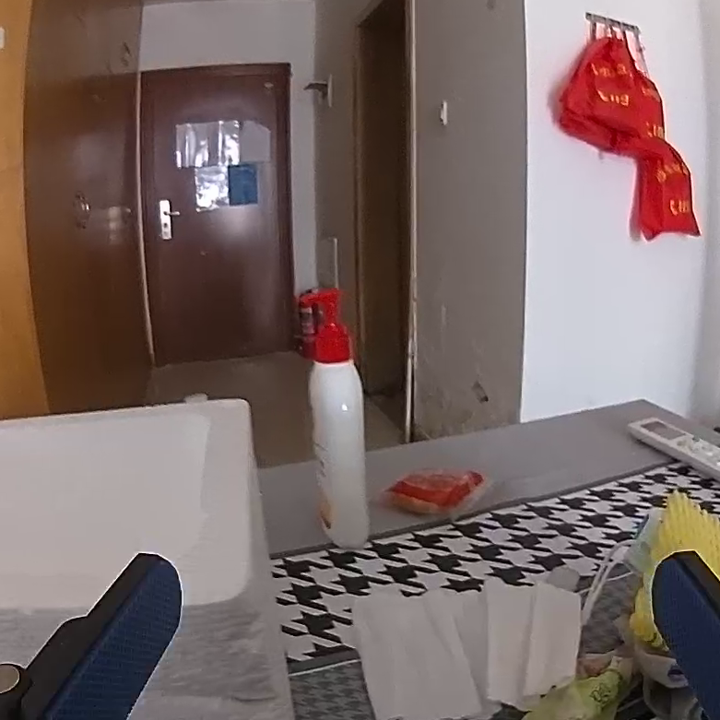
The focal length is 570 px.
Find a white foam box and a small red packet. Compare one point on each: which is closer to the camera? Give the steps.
White foam box: pixel (24, 516), depth ~ 17.4 cm
Small red packet: pixel (429, 491), depth ~ 48.5 cm
Compare the depths: 17.4 < 48.5
Answer: white foam box
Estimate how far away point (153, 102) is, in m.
3.111
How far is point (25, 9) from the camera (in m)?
0.886
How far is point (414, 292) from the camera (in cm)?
223.3
